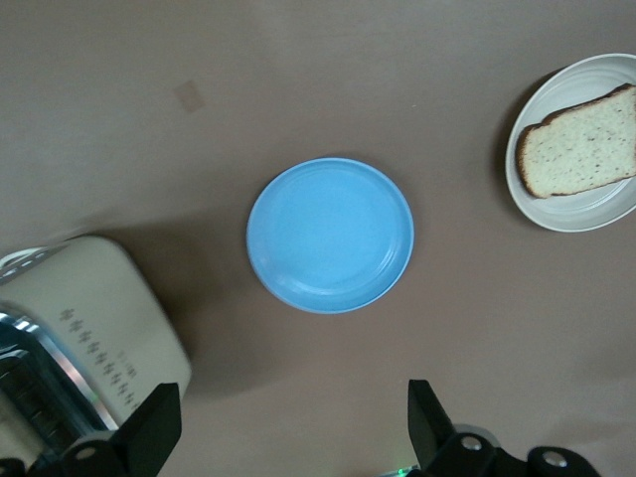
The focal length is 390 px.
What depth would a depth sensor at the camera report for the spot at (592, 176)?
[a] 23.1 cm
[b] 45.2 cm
b

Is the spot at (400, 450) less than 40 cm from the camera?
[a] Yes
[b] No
b

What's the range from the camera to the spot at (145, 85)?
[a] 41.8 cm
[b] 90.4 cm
a

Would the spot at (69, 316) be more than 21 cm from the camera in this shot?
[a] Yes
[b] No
a

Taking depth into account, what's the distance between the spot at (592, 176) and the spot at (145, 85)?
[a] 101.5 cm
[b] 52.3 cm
b

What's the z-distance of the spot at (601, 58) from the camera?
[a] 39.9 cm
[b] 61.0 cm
a

